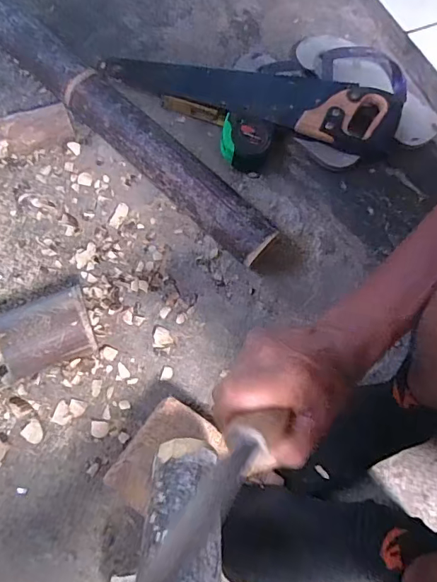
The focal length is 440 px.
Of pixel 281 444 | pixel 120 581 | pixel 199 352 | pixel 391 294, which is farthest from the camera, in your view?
pixel 199 352

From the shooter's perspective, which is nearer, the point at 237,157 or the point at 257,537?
the point at 257,537

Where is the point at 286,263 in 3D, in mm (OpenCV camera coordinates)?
(93, -40, 618)

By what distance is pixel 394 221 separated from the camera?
0.646 metres

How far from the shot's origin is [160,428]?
49.3cm

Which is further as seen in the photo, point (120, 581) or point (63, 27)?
point (63, 27)

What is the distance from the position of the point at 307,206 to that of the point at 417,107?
0.799 ft

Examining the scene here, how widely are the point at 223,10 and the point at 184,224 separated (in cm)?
40.8

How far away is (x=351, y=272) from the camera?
24.44 inches

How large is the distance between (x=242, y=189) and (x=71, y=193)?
24.8 cm

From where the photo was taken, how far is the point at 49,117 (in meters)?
0.583

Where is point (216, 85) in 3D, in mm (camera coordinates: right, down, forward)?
(-3, -312, 641)

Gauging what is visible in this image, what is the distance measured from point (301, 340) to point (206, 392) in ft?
0.747

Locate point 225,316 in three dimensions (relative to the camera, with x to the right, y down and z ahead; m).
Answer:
(0.008, 0.031, 0.583)

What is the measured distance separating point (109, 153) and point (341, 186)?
0.347 meters

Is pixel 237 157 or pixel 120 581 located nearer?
pixel 120 581

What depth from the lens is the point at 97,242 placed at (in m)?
0.591

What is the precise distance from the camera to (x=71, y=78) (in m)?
0.584

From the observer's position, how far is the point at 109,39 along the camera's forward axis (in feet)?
2.250

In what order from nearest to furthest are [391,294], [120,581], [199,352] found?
1. [391,294]
2. [120,581]
3. [199,352]

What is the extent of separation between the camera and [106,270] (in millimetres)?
582

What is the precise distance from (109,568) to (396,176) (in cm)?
62.5

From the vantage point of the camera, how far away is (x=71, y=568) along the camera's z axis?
48.0 cm
